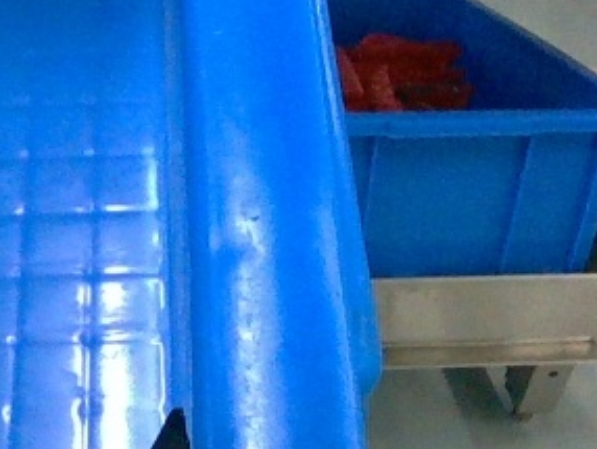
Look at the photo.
Depth of the spot at pixel (x=295, y=383) from the viewer?
I'd estimate 8.1 cm.
how about the spot at pixel (x=230, y=3), is it farther than 20 cm from the camera
no
Need to know if the spot at pixel (x=67, y=312) is further from the camera than the spot at pixel (x=230, y=191).
yes
What's the 3D distance the spot at pixel (x=230, y=191) to the spot at pixel (x=67, y=312)?
Approximately 16.8 cm.
Measured from the camera, is the spot at pixel (x=109, y=140) farther than the spot at pixel (x=330, y=120)?
yes
Give me the depth of the spot at pixel (x=276, y=391).
Roughly 8.0 cm from the viewpoint.
